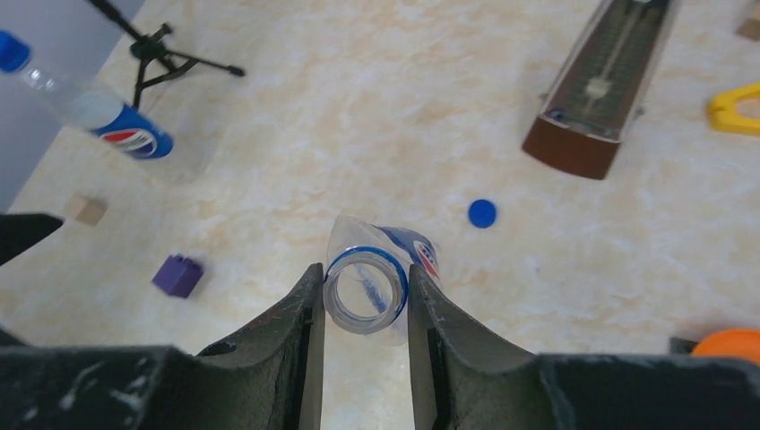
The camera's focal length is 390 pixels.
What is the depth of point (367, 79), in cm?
51.4
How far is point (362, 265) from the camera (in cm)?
13.5
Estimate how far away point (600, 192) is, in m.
0.406
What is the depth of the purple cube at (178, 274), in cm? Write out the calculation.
Real size ~ 4.6 cm
Edge pixels: (166, 293), (190, 259)
Apparent size = sqrt((190 - 166)**2 + (293 - 259)**2) = 42 px
Depth = focal length * real size / apparent size = 390 * 4.6 / 42 = 42.7 cm
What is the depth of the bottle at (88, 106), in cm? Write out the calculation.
Real size ~ 5.0 cm
Edge pixels: (77, 126), (102, 83)
Apparent size = sqrt((102 - 77)**2 + (126 - 83)**2) = 50 px
Depth = focal length * real size / apparent size = 390 * 5.0 / 50 = 39.0 cm
